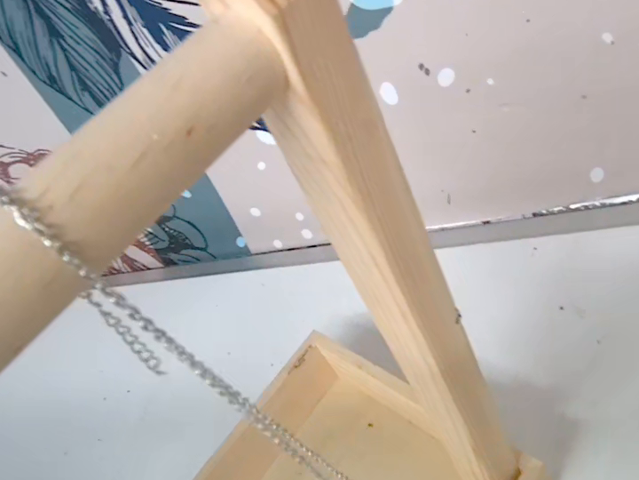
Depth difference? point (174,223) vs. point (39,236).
About 0.413 m
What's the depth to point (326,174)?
About 0.140 m
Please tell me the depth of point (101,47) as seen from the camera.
About 0.417 m
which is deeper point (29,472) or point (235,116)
Point (29,472)
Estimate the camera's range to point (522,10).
About 0.325 m
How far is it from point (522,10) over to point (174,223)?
About 0.314 m
